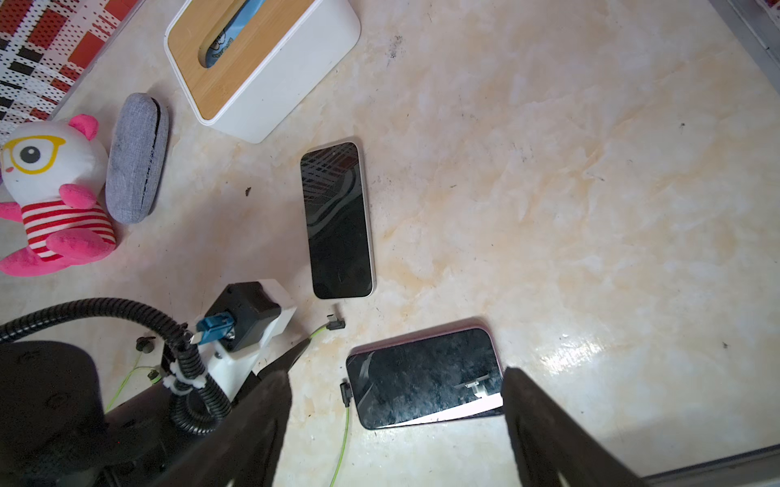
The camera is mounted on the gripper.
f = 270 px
To get the tool pointing straight at the phone at pixel (331, 166), which way do I go and by how much?
=> left: 2.6 inches, up: 1.0 inches
Is the gripper more to the left than the black plug at pixel (345, 384) is? True or false?
=> false
how far ahead along the gripper direction is the phone at pixel (331, 166)
=> 8.8 inches
How far past the fingertips, in the pointing direction, is the black plug at pixel (345, 384)?
=> 5.1 inches
